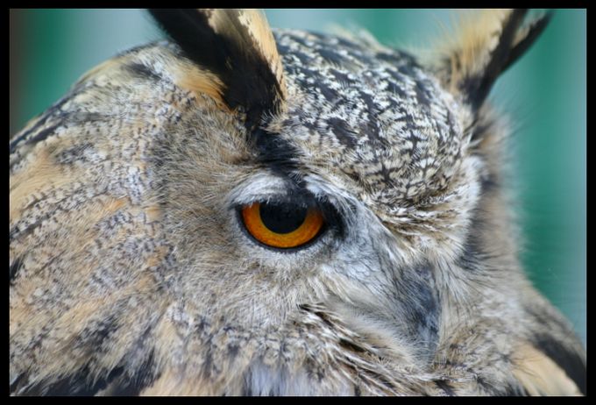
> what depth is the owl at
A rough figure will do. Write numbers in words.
twenty-seven centimetres
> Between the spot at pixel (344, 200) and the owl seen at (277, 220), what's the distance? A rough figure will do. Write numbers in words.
two centimetres
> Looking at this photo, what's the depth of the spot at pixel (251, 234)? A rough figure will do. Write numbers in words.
twenty-seven centimetres
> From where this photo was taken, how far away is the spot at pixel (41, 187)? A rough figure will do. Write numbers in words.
twenty-seven centimetres
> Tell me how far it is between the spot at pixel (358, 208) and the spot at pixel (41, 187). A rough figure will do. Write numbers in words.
ten centimetres
